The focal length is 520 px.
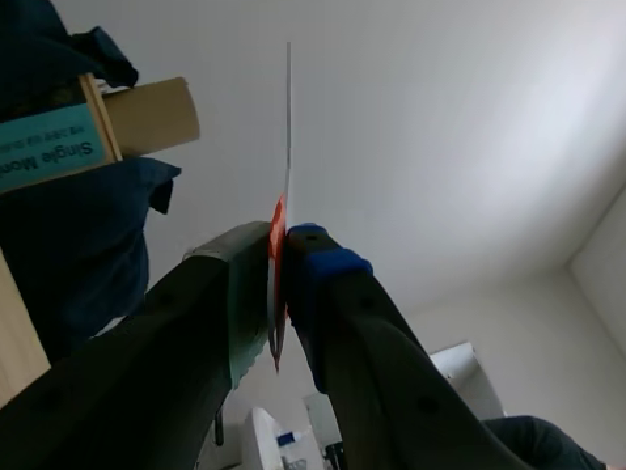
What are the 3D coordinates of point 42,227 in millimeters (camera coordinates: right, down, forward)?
(-276, -8, 528)

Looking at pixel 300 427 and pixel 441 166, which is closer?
pixel 441 166

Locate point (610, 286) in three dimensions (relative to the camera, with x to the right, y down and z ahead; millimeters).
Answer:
(1310, 225, 2192)

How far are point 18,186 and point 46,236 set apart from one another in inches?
2.38

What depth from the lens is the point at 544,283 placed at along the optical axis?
248.4cm

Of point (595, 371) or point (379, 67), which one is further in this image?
point (595, 371)

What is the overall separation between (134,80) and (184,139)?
88mm

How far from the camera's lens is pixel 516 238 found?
209.5 cm

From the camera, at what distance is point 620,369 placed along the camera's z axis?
2.25 metres

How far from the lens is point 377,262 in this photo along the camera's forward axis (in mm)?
1975

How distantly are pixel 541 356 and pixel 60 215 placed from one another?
231.1 centimetres

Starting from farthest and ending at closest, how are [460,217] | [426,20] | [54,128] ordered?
1. [460,217]
2. [426,20]
3. [54,128]

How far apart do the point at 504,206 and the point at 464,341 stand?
83.9 cm

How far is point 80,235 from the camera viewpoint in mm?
548

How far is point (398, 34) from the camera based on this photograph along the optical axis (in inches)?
44.23

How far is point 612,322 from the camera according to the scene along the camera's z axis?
7.435 ft

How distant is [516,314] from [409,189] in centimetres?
118.8

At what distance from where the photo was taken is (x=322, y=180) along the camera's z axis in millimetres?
1481

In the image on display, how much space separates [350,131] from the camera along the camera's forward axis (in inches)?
52.87

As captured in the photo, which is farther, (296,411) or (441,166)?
(296,411)

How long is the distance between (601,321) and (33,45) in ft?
8.28

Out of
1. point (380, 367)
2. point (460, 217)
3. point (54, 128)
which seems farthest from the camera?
point (460, 217)

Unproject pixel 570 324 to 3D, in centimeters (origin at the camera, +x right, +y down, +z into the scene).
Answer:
(122.1, 42.3, 237.8)
